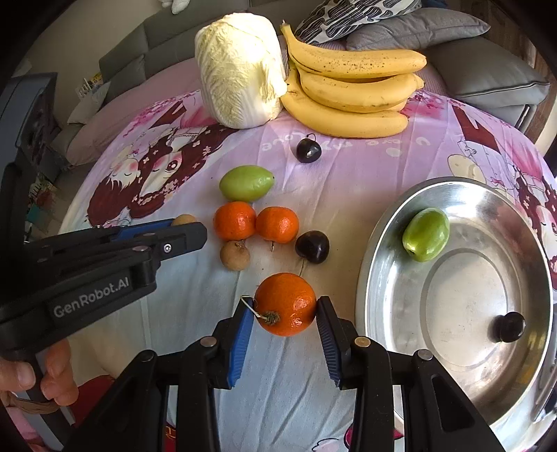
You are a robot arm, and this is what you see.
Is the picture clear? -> Yes, the objects on the table are well lit and easy to make out.
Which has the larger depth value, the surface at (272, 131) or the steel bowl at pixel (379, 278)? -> The surface at (272, 131), it's more distant.
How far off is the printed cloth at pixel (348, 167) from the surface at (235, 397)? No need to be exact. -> Straight line: 10 inches.
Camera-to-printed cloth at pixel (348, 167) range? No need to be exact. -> 8 inches or so.
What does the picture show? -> A black gripper holds an orange fruit above a table with other fruit, a cabbage and a metal bowl.
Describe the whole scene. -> A table with a printed cartoon cloth holds bananas, a pale cabbage and several small orange, green, brown and dark fruits. A metal bowl on the right contains a green fruit and a dark one, while a black gripper holds an orange fruit in front. A hand is visible at the left edge, and there are sofa cushions in the background.
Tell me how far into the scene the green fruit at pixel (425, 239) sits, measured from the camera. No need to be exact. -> Roughly 5 inches from the viewpoint.
